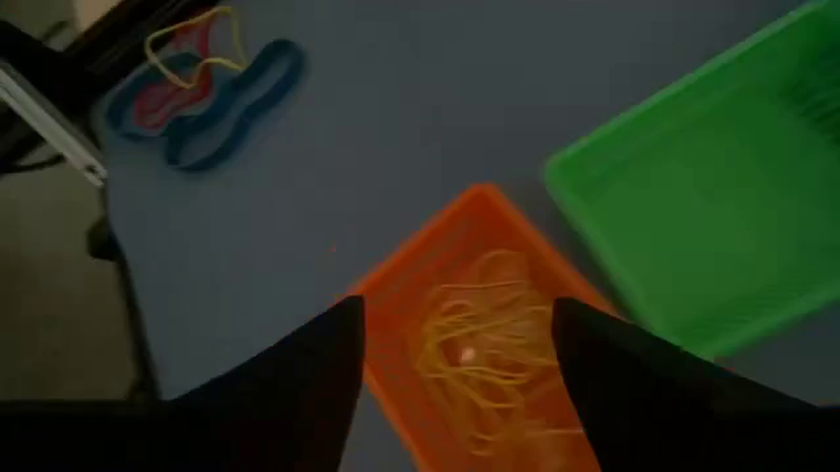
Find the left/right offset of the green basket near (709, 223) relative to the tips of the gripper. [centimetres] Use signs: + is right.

15.0

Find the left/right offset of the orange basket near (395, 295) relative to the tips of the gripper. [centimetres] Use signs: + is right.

-2.8

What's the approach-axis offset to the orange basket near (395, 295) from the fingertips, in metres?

0.137

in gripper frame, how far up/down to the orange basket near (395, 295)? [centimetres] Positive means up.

-6.8

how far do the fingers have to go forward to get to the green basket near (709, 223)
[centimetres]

13.1

